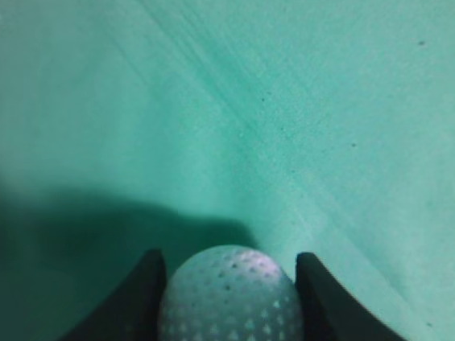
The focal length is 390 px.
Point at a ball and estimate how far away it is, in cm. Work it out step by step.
Position in the image: (230, 318)
Edges: (160, 308), (300, 308)
Size in the image = 300 - 160 = 140 px
Actual size ≈ 3.5 cm
Distance from the camera = focal length · actual size / size in the image = 390 · 3.5 / 140 = 9.8 cm
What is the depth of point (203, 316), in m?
0.10
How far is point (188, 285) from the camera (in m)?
0.10
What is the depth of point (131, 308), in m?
0.08
